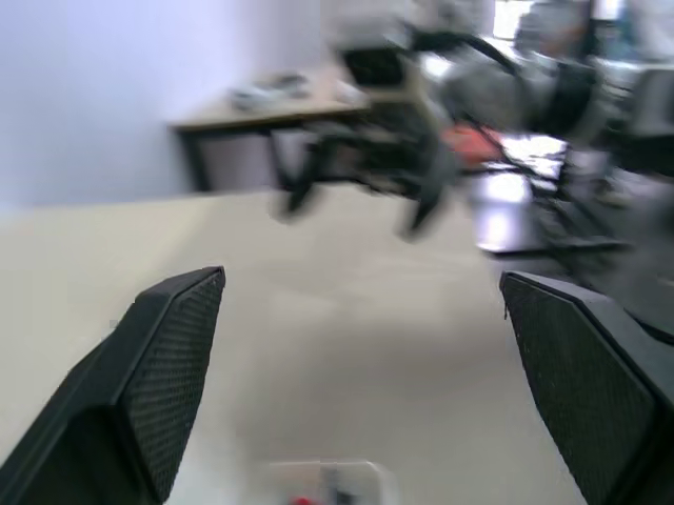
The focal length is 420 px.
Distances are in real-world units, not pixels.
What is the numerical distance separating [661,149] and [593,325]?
32.4cm

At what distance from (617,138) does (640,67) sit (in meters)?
0.053

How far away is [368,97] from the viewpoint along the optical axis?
10.44 inches

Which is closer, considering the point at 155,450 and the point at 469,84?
the point at 155,450

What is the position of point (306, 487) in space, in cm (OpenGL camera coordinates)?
(-1.7, -13.8, -24.5)

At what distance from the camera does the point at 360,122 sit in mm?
278

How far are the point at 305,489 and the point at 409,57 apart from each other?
262mm

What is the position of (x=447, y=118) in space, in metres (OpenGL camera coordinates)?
(0.078, 0.096, -0.289)

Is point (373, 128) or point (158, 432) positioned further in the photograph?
point (373, 128)

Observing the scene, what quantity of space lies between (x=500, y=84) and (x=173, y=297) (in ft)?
1.018

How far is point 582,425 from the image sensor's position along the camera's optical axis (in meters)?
0.070

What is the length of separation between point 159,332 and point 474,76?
1.019 feet

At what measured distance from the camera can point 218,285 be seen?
0.329 feet

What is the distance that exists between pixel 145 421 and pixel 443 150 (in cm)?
24.5

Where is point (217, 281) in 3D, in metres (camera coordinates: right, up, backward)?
(-0.028, -0.006, -0.099)

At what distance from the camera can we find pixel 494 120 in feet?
1.073

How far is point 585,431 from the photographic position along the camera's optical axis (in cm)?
6.9

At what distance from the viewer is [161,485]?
0.067 metres

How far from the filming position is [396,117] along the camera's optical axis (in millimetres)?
268

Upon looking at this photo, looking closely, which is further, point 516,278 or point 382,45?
point 382,45

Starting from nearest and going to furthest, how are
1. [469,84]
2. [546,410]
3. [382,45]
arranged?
[546,410], [382,45], [469,84]

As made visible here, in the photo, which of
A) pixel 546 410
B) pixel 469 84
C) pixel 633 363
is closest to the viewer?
pixel 633 363

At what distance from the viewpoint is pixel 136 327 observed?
6.7 cm
